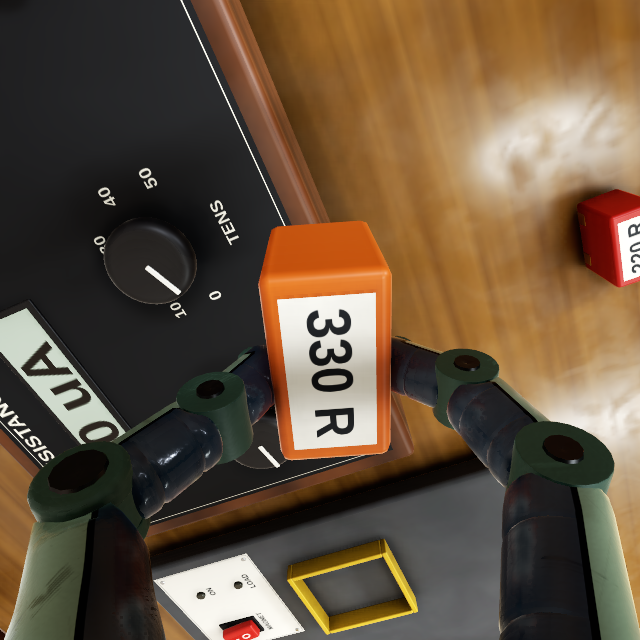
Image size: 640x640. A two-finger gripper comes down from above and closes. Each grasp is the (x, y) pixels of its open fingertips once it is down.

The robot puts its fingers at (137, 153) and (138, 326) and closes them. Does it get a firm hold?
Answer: Yes

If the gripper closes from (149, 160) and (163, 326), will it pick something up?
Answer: Yes

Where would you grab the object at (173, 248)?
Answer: [[100, 198], [216, 298]]

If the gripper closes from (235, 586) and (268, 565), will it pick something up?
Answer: No

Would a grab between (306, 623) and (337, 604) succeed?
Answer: Yes

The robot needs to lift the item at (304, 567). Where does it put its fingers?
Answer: [[366, 566], [422, 560]]

